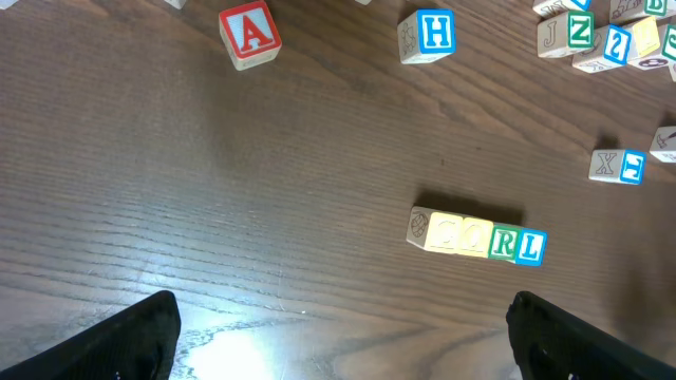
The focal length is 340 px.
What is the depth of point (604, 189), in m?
0.356
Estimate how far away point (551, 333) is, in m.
0.076
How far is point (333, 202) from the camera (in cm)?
26.4
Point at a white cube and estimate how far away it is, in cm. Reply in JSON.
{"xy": [658, 152], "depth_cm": 36.4}
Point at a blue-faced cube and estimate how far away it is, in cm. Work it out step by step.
Position in the image: (426, 32)
Endpoints: (399, 38), (454, 34)
Size in pixels = √((454 − 399)² + (38 − 34)²) = 55 px
Actual size ≈ 4.0 cm
Depth = focal length × actual size ÷ size in pixels = 340 × 4.0 ÷ 55 = 24.7 cm
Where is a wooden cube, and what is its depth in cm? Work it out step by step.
Position in the image: (249, 35)
Endpoints: (225, 43), (274, 26)
Size in pixels = √((274 − 225)² + (43 − 26)²) = 52 px
Actual size ≈ 3.1 cm
Depth = focal length × actual size ÷ size in pixels = 340 × 3.1 ÷ 52 = 20.3 cm
